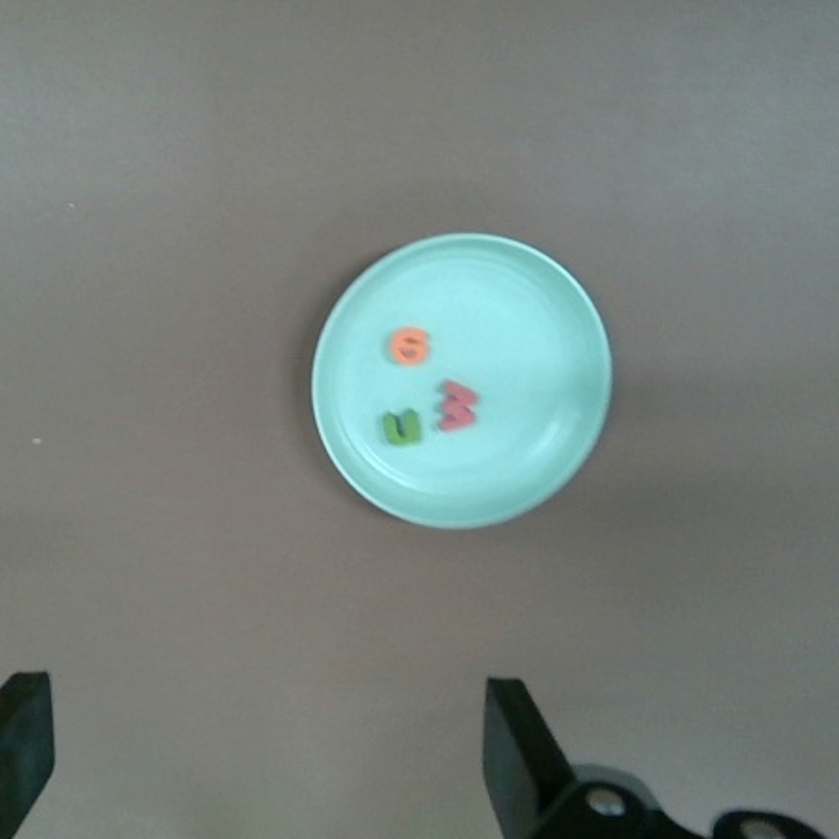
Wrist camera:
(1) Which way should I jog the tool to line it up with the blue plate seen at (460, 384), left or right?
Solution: Right
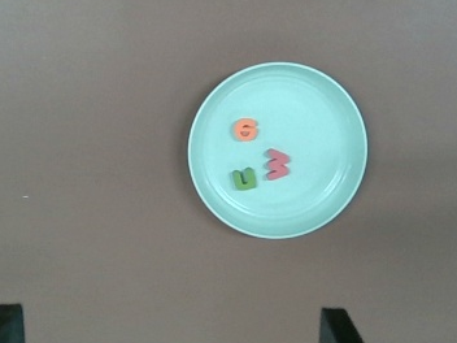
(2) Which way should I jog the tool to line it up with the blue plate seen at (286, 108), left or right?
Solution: Right
